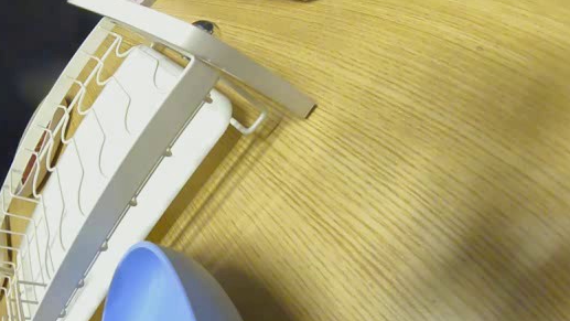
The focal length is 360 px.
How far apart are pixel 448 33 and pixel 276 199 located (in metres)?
0.147

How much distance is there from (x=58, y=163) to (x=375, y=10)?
0.414 meters

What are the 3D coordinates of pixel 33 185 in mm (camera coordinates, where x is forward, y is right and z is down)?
(435, -362, 25)

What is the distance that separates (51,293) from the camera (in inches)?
5.71

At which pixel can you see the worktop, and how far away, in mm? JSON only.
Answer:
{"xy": [451, 184], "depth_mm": 144}

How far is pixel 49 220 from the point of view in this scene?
36.0cm

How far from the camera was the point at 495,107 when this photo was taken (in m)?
0.146

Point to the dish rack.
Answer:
(98, 184)

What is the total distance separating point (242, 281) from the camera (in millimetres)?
178

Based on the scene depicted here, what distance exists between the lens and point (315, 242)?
0.166m

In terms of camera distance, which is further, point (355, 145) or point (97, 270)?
point (97, 270)

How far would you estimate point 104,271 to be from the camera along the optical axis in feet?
0.826

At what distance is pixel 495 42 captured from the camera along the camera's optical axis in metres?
0.159

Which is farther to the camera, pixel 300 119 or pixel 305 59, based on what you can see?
pixel 305 59

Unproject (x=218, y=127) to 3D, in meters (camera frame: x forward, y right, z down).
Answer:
(0.227, -0.041, -0.025)

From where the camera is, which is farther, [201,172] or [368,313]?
[201,172]

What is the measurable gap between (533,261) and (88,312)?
310 millimetres

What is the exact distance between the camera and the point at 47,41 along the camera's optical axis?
0.576 m

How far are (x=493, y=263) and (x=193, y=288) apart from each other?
0.114 metres
